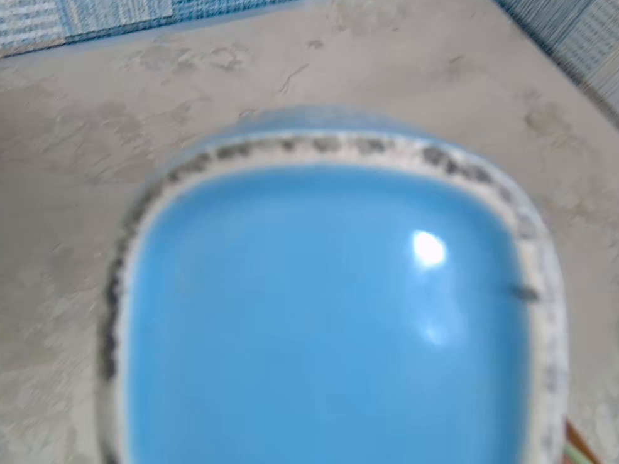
(1) Need the farther of the spot at pixel (599, 461) and the spot at pixel (541, 206) from the camera.
Solution: That's the spot at pixel (541, 206).
(2) Looking at this photo, is the spot at pixel (97, 269) farther from the camera than the spot at pixel (520, 104)?
Solution: No
(3) Who's farther from the camera here, the spot at pixel (87, 32) or the spot at pixel (297, 0)?
Solution: That's the spot at pixel (297, 0).
(4) What's the depth of the spot at pixel (534, 129) in this frame in inches?
Solution: Estimated at 23.1 inches.
